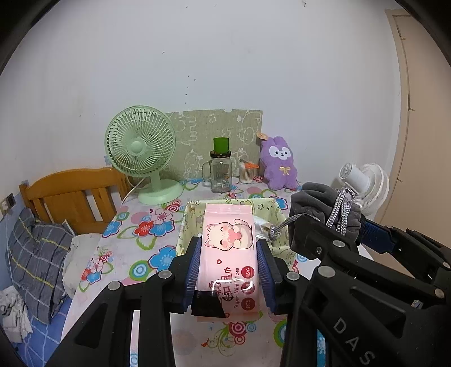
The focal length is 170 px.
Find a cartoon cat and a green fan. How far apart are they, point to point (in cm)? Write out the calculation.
Cartoon cat: pixel (224, 236), depth ≈ 12.3 cm
Green fan: pixel (140, 138), depth ≈ 39.9 cm
Difference across the image ≈ 29.3 cm
Depth difference = 39.9 - 12.3 = 27.6 cm
Total distance = sqrt(difference across the image^2 + depth difference^2) = sqrt(29.3^2 + 27.6^2) = 40.3 cm
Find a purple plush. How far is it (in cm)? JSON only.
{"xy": [276, 155], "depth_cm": 62.2}
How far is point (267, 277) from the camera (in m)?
0.080
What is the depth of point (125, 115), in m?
0.367
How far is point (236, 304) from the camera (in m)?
0.093
